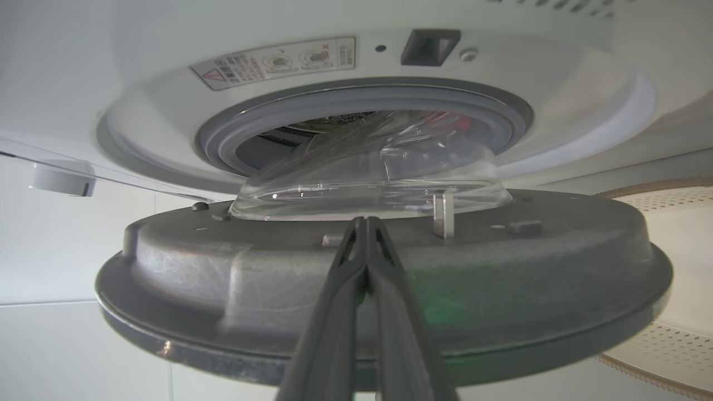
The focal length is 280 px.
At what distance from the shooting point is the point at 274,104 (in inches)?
6.15

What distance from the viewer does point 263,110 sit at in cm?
16.1
